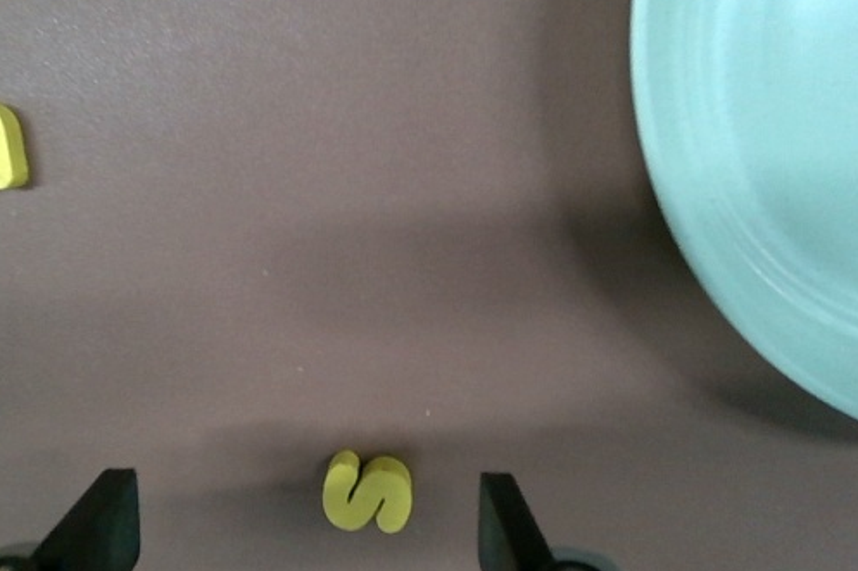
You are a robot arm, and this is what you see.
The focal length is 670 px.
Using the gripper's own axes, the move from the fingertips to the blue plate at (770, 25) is 10.9 centimeters right, 11.4 centimeters up and 0.5 centimeters forward.
